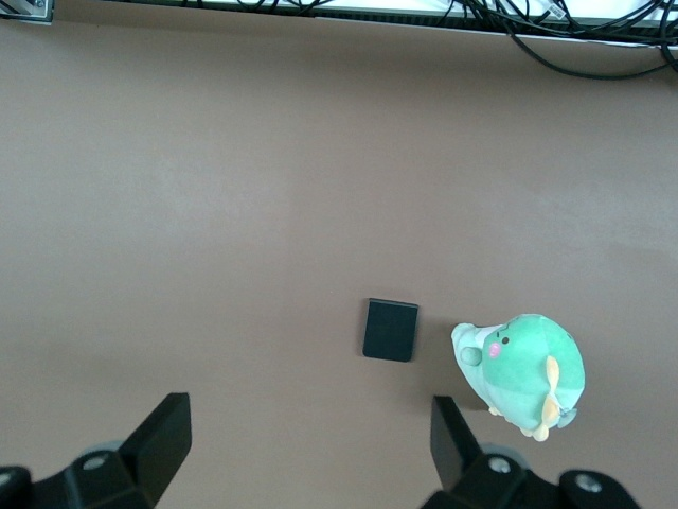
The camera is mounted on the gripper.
Query: How far is the plush at (x=523, y=371) from where the picture was taken?
a: 64.2 cm
b: 42.3 cm
c: 27.9 cm
d: 97.5 cm
Result: b: 42.3 cm
Query: Where does the plush at (x=523, y=371) sit, left or right, with respect to the gripper?
a: right
b: left
Result: a: right
